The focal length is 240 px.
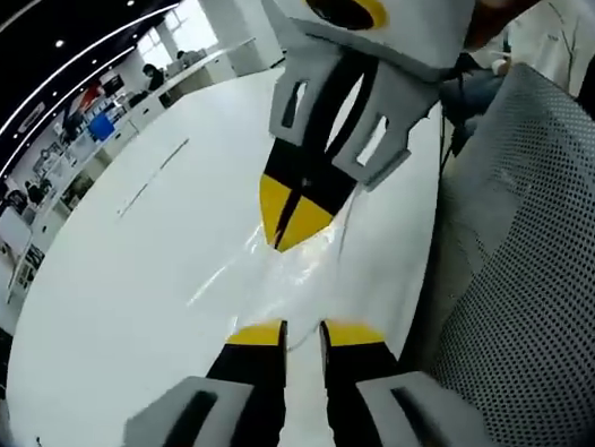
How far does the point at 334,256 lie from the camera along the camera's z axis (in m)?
0.232

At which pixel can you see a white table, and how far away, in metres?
(124, 310), 0.271 metres

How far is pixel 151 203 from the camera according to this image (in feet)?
1.406

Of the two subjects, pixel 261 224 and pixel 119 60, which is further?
pixel 119 60

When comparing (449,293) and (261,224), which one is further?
(261,224)

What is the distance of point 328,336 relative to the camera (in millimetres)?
92

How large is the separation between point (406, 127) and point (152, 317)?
0.328m

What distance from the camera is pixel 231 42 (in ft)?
10.730

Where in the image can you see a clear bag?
(270, 276)

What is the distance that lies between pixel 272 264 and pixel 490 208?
0.215 m

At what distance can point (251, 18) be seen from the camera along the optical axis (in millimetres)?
2871

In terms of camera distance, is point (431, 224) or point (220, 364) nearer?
point (220, 364)

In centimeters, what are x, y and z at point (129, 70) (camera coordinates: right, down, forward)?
(-413.4, -363.1, 384.3)

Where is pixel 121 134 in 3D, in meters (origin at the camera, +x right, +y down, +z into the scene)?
(-1.692, -0.824, 1.717)

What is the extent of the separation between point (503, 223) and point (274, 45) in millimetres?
4602

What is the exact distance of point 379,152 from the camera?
0.105 metres

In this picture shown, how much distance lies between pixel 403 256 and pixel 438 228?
5.4 centimetres

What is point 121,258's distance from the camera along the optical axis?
0.350 m

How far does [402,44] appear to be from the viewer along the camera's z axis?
0.192ft
